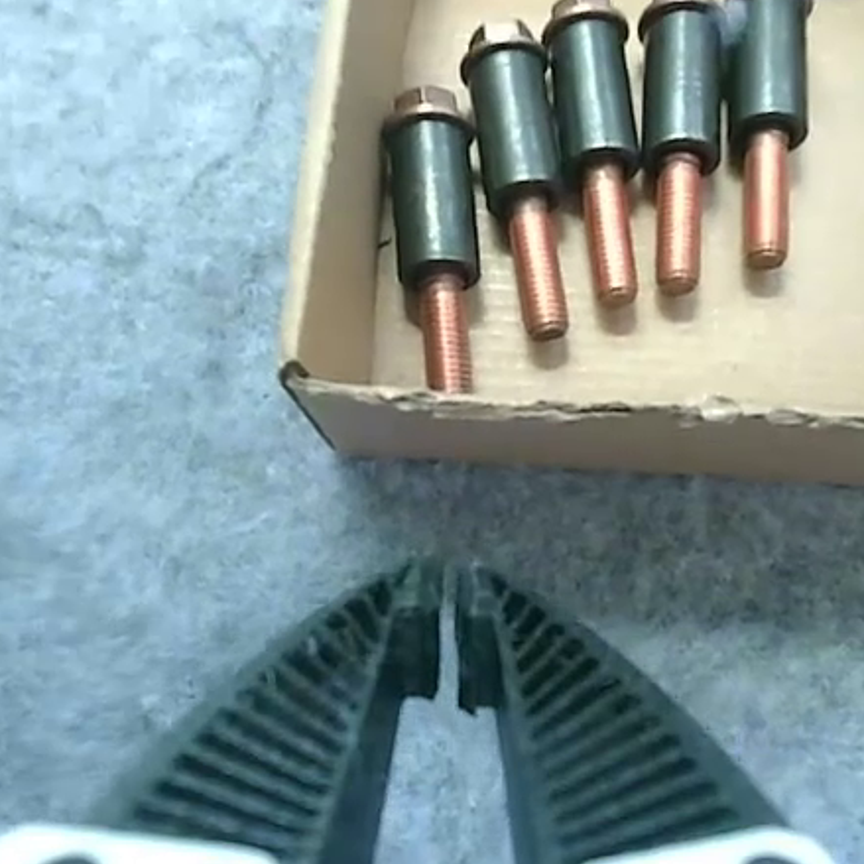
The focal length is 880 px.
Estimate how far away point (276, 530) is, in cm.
18.4
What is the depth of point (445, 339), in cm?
18.5
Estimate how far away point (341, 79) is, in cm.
16.0
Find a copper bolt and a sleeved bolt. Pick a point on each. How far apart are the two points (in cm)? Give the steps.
Copper bolt: pixel (768, 144), depth ≈ 19.9 cm
Sleeved bolt: pixel (428, 134), depth ≈ 19.2 cm
Difference in the image plane ≈ 7.5 cm
Depth difference = 19.9 - 19.2 = 0.7 cm
Total distance = √(difference in the image plane² + depth difference²) = √(7.5² + 0.7²) = 7.5 cm
